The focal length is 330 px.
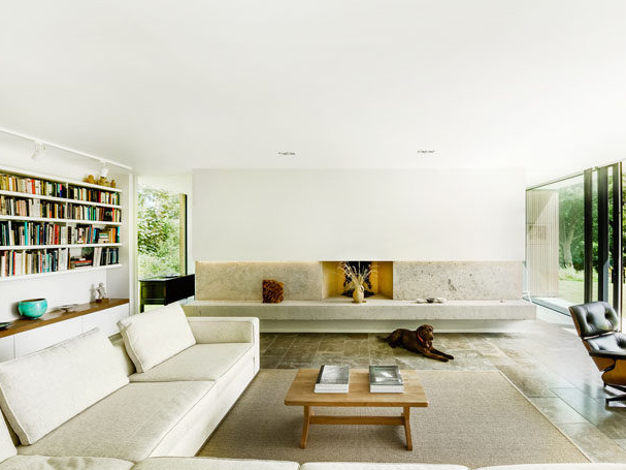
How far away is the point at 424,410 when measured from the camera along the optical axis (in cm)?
284

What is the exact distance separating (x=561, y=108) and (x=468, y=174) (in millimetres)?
2623

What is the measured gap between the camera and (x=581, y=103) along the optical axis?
2.53 metres

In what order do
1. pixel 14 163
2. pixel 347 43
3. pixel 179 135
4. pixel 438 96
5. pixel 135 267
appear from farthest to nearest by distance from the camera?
pixel 135 267, pixel 14 163, pixel 179 135, pixel 438 96, pixel 347 43

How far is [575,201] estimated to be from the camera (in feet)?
16.8

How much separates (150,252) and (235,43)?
9.15m

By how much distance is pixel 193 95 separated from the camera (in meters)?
2.80

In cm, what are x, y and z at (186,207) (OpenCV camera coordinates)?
(-303, -68, 859)

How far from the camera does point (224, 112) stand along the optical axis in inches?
124

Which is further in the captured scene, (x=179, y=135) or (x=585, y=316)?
(x=179, y=135)

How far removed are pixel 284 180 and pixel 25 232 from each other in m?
3.31

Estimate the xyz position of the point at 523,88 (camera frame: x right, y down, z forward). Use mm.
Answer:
(1597, -1107, 2348)

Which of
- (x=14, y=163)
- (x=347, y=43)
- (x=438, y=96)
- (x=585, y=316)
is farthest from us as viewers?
(x=14, y=163)

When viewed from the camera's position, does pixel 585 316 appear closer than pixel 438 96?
No

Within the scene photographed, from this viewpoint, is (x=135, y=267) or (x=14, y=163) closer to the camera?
(x=14, y=163)

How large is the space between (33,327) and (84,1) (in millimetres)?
3913

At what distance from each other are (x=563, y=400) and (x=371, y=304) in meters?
2.81

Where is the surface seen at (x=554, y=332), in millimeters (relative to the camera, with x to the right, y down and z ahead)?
(3886, 1558, 4927)

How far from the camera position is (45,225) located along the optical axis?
4.73 meters

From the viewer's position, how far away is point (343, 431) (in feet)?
8.45

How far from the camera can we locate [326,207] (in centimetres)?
556

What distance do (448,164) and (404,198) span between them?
2.84 ft

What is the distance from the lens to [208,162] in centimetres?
534
